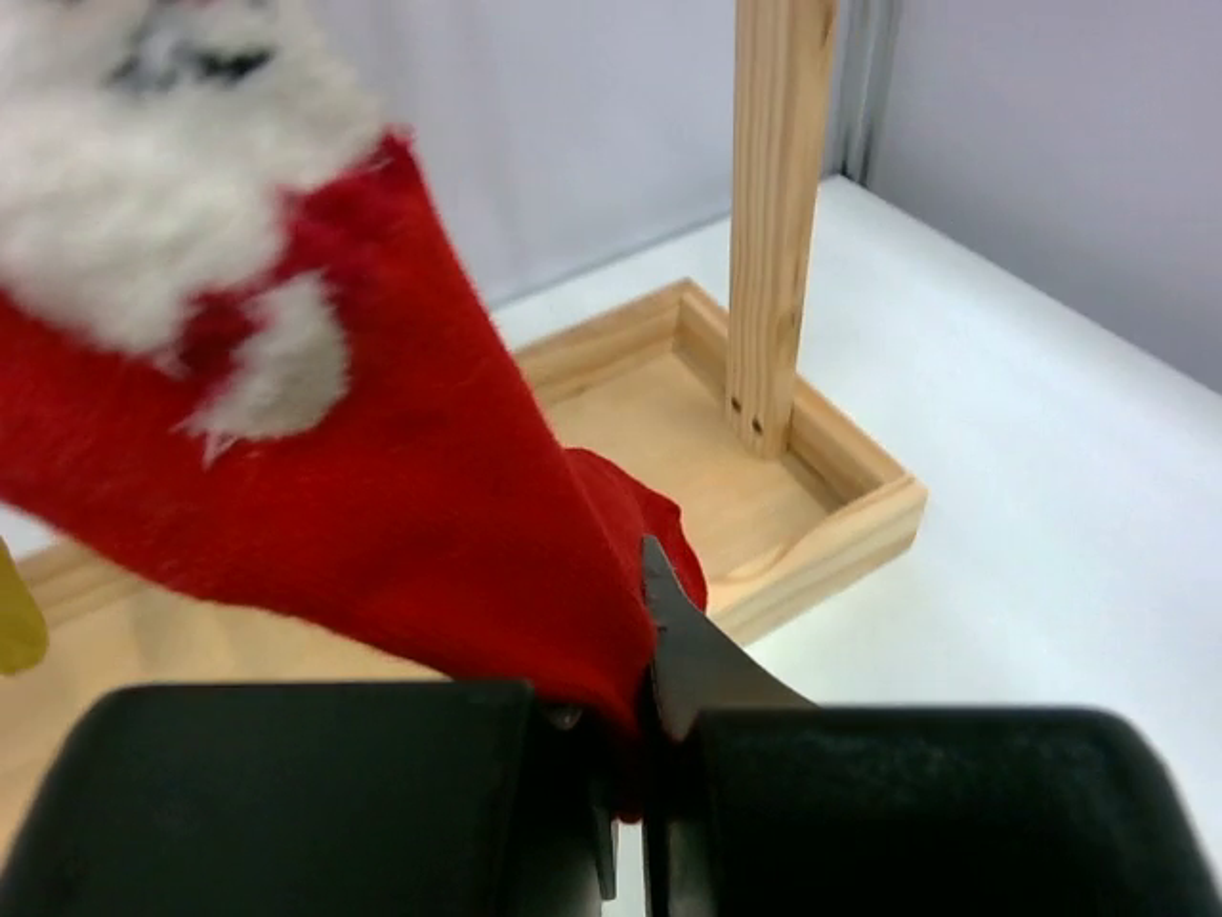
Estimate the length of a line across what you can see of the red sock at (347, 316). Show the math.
True size ≈ 4.3 cm
Edges: (258, 607), (402, 138)
Size in pixels = √((402 - 258)² + (607 - 138)²) = 491 px
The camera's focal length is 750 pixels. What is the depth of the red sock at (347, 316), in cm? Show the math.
Distance from the camera = focal length · true size / size in pixels = 750 · 4.3 / 491 = 6.6 cm
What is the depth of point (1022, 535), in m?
0.424
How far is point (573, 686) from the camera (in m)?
0.077
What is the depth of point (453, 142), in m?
0.547
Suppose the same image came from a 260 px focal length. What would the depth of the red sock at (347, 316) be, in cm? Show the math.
Distance from the camera = focal length · true size / size in pixels = 260 · 4.3 / 491 = 2.3 cm
